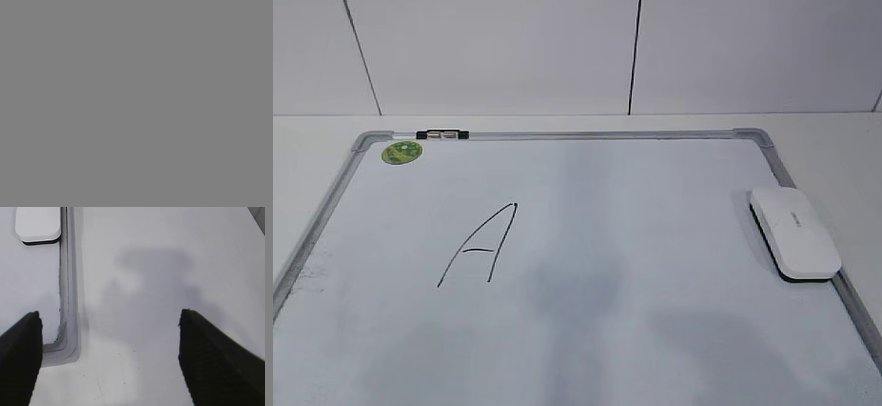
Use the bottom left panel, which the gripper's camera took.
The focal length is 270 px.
<question>Robot, how far are your fingertips from the blackboard seen at (x=69, y=339)?
Options: 89 mm | 194 mm | 41 mm</question>
<answer>194 mm</answer>
<question>Robot, how far are your fingertips from the eraser seen at (x=39, y=209)?
Options: 109 mm | 534 mm | 314 mm | 185 mm</question>
<answer>314 mm</answer>
